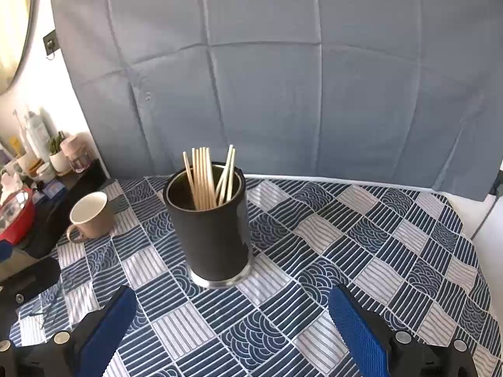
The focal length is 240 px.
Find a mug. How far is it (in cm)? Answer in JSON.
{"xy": [90, 223], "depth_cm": 44.2}
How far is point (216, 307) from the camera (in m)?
0.357
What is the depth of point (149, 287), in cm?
39.3
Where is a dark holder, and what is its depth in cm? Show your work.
Location: (213, 237)
Opposite edges: (175, 231), (248, 224)
Apparent size = √((248 − 175)² + (231 − 224)²) = 73 px
Actual size ≈ 9.9 cm
Distance from the camera = focal length × actual size ÷ apparent size = 240 × 9.9 ÷ 73 = 32.5 cm
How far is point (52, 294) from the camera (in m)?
0.385
